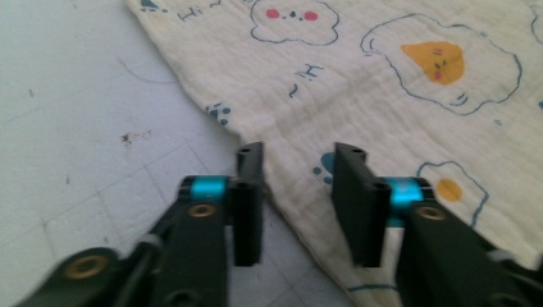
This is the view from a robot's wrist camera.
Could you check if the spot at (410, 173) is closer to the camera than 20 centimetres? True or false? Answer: true
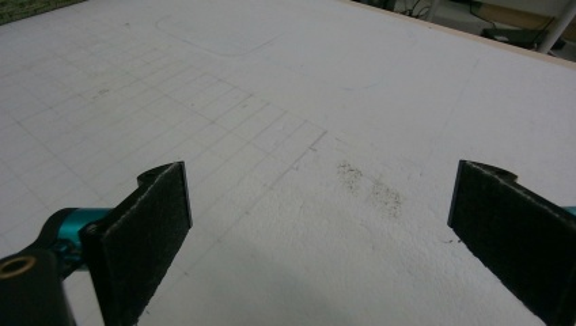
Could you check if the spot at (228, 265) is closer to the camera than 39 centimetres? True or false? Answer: true
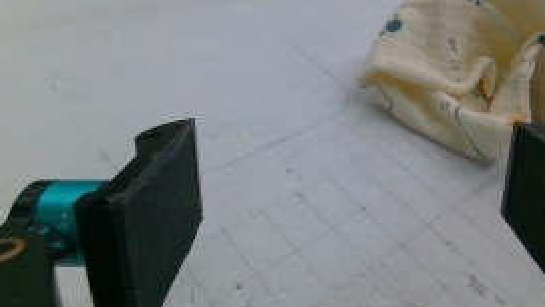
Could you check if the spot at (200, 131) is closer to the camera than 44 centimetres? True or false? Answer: true
